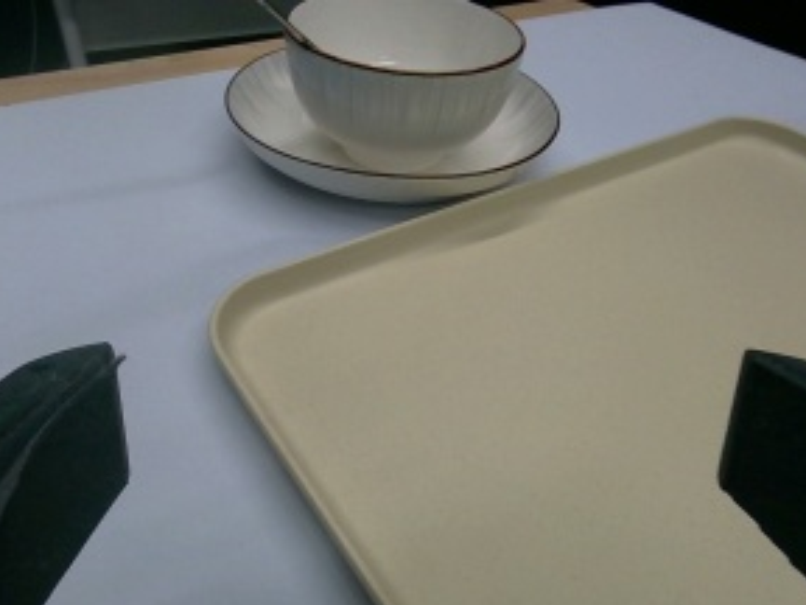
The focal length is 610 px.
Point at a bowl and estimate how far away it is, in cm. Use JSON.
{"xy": [404, 74], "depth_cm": 25.3}
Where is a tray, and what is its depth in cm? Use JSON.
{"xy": [482, 362], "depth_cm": 23.3}
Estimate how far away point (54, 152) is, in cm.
33.0
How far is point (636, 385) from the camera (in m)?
0.231
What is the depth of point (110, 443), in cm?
8.3
